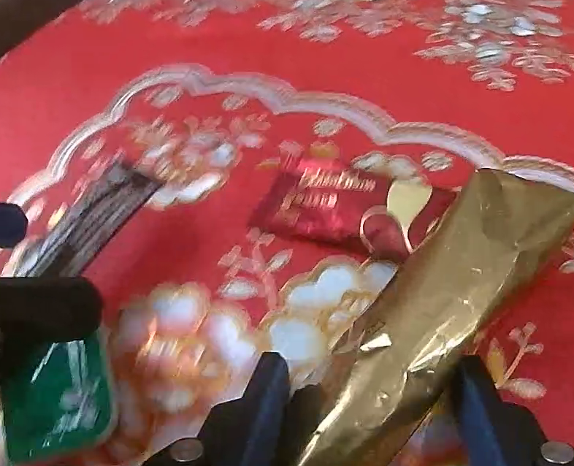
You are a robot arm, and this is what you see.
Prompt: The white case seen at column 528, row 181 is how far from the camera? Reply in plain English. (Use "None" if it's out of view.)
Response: None

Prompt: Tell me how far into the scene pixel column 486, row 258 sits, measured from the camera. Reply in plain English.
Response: About 11.7 cm from the camera.

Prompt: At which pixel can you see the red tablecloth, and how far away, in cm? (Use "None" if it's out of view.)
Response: column 98, row 90, 25.1 cm

